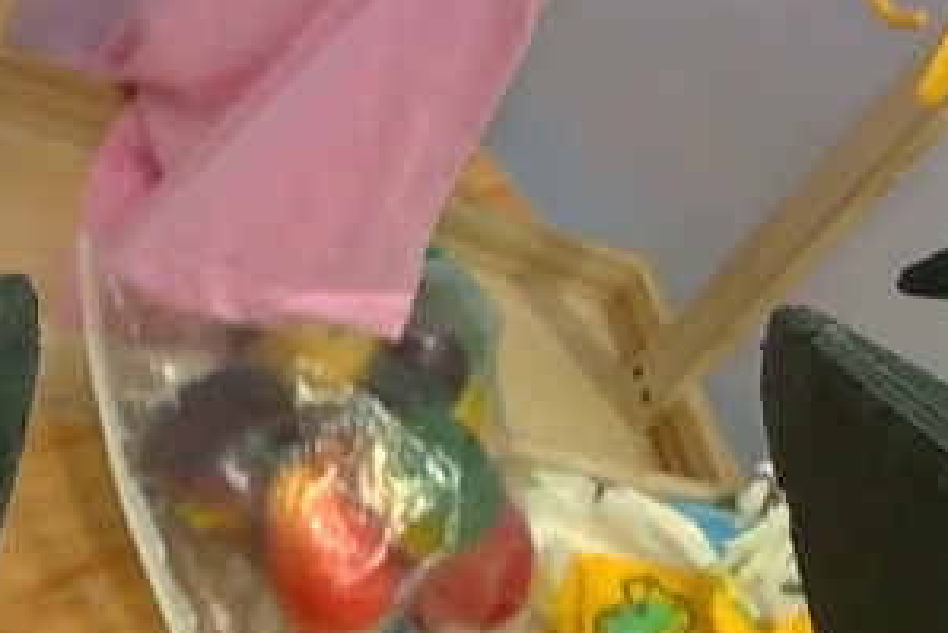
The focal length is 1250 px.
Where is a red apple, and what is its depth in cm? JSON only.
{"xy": [332, 567], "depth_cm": 56.2}
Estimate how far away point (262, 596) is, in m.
0.573
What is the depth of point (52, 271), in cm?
73.1
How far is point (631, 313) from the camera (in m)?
0.968
